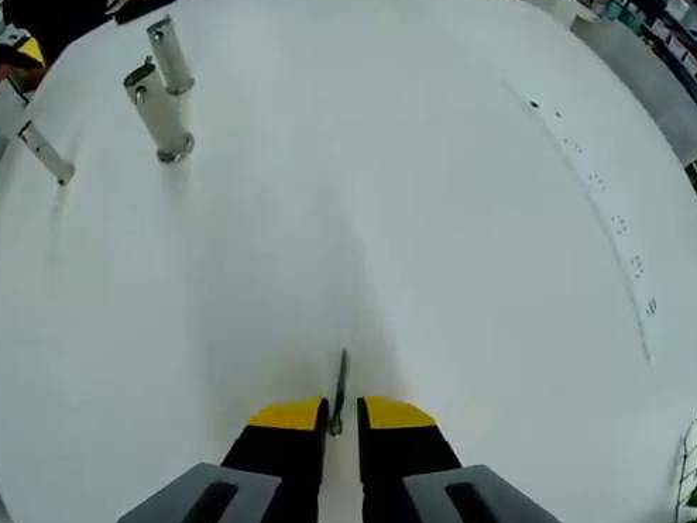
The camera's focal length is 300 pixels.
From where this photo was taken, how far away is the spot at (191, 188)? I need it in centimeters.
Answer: I'd estimate 15 centimeters.
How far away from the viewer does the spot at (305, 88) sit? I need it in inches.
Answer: It's 7 inches away.
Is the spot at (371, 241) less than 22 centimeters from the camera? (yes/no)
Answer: yes
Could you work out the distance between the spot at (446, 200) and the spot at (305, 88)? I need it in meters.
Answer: Straight line: 0.13 meters.
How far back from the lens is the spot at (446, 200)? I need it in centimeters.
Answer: Its depth is about 16 centimeters.
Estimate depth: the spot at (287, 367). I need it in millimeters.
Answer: Approximately 123 millimeters.
